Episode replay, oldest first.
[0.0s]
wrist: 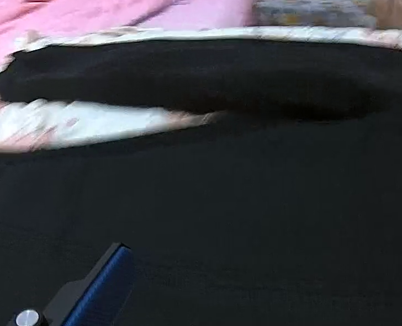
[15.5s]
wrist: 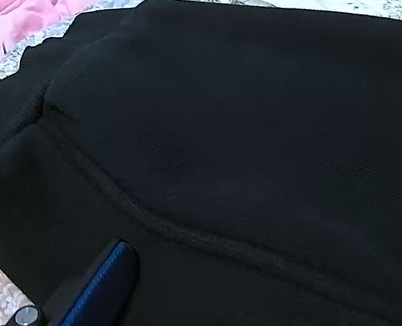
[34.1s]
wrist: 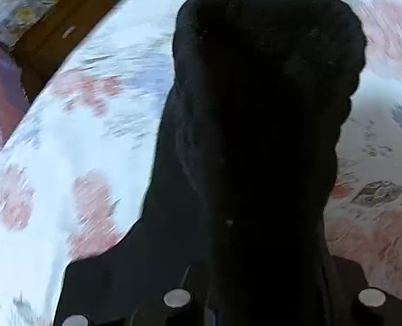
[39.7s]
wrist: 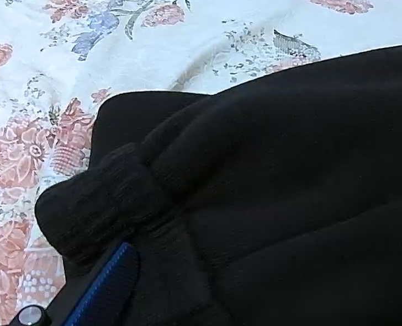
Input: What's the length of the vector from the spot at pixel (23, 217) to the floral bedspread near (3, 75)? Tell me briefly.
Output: They're about 18.3 cm apart.
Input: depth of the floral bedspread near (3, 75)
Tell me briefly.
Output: It's roughly 28.9 cm from the lens.
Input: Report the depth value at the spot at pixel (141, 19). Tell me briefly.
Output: It's about 32.8 cm away.
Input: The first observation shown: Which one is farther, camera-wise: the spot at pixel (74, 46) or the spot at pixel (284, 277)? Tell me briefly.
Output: The spot at pixel (74, 46) is the more distant one.
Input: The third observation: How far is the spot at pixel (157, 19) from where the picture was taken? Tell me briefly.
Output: About 41.5 cm.
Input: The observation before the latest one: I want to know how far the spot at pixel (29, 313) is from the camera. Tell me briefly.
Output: About 37.9 cm from the camera.
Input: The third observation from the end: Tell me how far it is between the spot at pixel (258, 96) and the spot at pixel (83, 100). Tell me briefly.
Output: roughly 7.1 cm
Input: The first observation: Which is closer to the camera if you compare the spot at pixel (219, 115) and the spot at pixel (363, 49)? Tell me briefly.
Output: the spot at pixel (219, 115)
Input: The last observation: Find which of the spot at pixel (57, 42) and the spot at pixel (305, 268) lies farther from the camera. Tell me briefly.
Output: The spot at pixel (57, 42).
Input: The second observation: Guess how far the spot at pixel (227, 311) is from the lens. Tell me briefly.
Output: The camera is 8.7 cm from the spot at pixel (227, 311).
